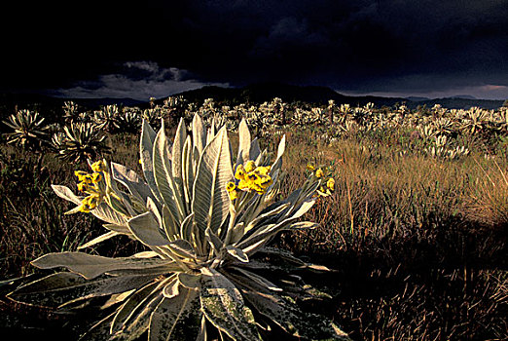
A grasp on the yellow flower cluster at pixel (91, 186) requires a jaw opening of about 2.7 inches.
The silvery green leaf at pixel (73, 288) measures 2.7 inches across.
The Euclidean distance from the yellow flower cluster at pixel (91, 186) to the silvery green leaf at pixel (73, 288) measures 10.2 inches.
